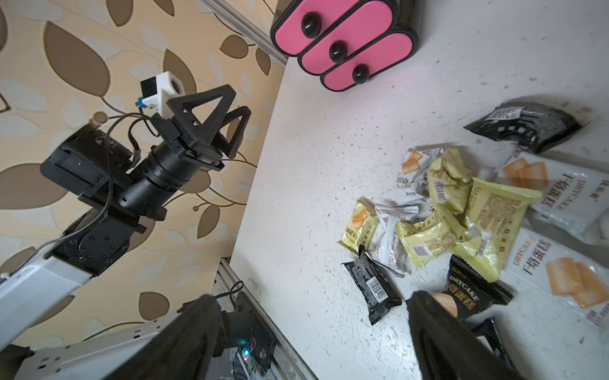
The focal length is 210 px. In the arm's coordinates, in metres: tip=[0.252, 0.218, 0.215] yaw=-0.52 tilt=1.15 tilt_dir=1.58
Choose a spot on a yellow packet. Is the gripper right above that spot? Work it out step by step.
Yellow packet: at (498, 203)
Going straight down, the gripper lands at: (456, 302)
Gap right in the picture ≈ 0.055 m
Gap up in the picture ≈ 0.080 m
Picture right, in the arm's axes = (cos(yaw), sin(yaw)) = (cos(-0.52), sin(-0.52)) = (0.868, -0.497)
Picture up, in the arm's axes = (-sin(yaw), cos(yaw)) = (0.497, 0.868)
Move = gap right * picture right + gap up * picture up = 0.055 * (0.868, -0.497) + 0.080 * (0.497, 0.868) = (0.087, 0.042) m
Goal = tip + move = (0.252, 0.218) + (0.087, 0.042) = (0.339, 0.260) m
Length of the move = sqrt(0.087^2 + 0.042^2) = 0.097 m
Lined up (within 0.02 m)? 0.097 >= 0.02, so no
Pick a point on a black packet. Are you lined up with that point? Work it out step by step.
Black packet: at (533, 124)
Going straight down, the gripper lands at: (456, 302)
Gap right in the picture ≈ 0.100 m
Gap up in the picture ≈ 0.139 m
Picture right, in the arm's axes = (cos(yaw), sin(yaw)) = (cos(-0.52), sin(-0.52)) = (0.868, -0.497)
Picture up, in the arm's axes = (-sin(yaw), cos(yaw)) = (0.497, 0.868)
Move = gap right * picture right + gap up * picture up = 0.100 * (0.868, -0.497) + 0.139 * (0.497, 0.868) = (0.156, 0.071) m
Goal = tip + move = (0.252, 0.218) + (0.156, 0.071) = (0.408, 0.289) m
Length of the move = sqrt(0.156^2 + 0.071^2) = 0.171 m
Lined up (within 0.02 m)? 0.171 >= 0.02, so no
